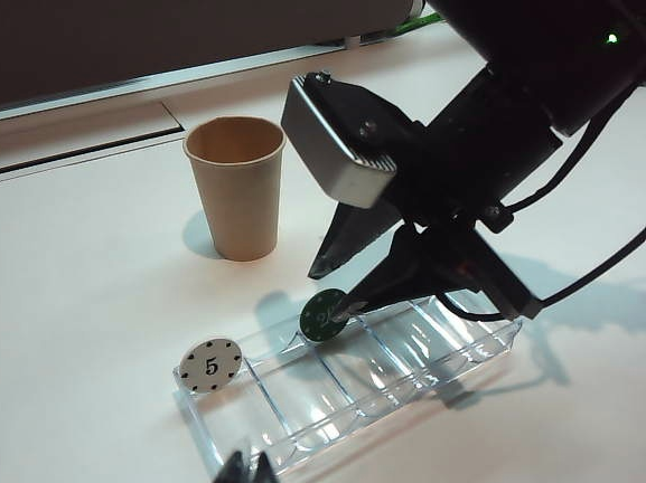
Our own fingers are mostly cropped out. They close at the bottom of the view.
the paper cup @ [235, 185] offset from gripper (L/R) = 3.6 centimetres to the left.
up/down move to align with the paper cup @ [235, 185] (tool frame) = 3.9 centimetres down.
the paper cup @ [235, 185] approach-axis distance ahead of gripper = 26.9 centimetres.
